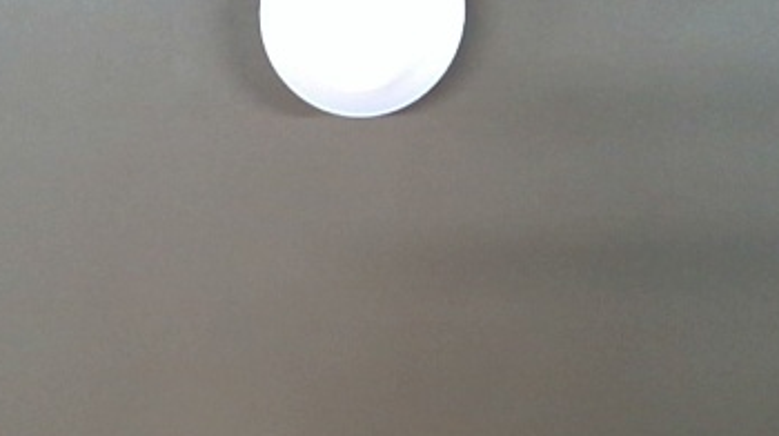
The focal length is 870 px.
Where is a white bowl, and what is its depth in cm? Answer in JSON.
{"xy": [361, 1], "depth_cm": 53.9}
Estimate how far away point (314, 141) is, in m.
0.57
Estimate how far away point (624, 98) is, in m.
0.55
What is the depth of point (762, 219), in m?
0.57
